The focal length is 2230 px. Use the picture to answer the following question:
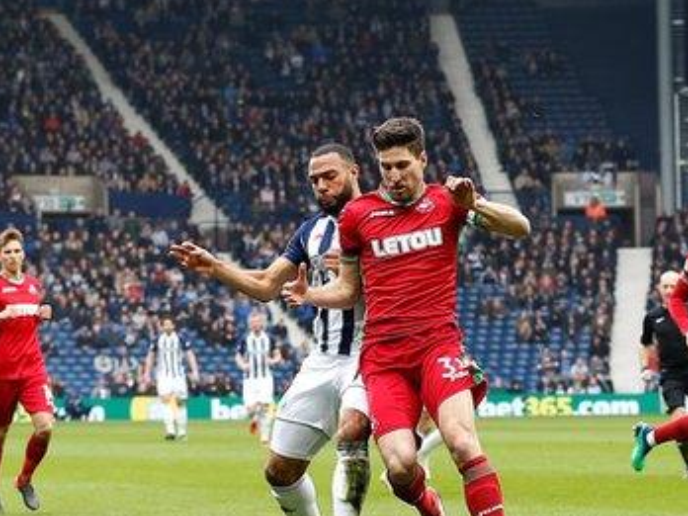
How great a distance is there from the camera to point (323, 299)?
12127 millimetres

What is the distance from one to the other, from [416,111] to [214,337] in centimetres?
1412

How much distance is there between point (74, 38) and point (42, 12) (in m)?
1.79

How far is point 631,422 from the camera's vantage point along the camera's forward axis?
49911mm

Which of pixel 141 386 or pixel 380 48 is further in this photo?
pixel 380 48

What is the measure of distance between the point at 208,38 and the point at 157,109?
457 cm

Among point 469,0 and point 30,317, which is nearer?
point 30,317

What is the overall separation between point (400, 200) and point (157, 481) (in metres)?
13.9

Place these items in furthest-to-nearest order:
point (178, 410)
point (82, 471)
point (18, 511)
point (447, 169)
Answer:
point (447, 169), point (178, 410), point (82, 471), point (18, 511)

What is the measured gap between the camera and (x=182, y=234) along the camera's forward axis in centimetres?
6385

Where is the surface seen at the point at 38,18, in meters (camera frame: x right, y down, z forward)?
(-9.89, -7.75, 72.08)

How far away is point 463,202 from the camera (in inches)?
452

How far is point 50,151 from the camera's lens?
6658 cm

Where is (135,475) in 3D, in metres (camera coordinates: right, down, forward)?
(-2.50, 2.60, 26.64)

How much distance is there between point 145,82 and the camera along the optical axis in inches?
2778

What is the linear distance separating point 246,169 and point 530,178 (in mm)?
8533

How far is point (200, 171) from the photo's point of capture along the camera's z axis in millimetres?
67663

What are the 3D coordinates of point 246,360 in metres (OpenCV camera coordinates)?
(-1.74, 1.83, 39.76)

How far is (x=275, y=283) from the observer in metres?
12.5

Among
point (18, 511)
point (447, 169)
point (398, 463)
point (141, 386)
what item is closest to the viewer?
point (398, 463)

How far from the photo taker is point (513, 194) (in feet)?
218

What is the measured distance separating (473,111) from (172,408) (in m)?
32.7

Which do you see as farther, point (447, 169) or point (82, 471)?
point (447, 169)
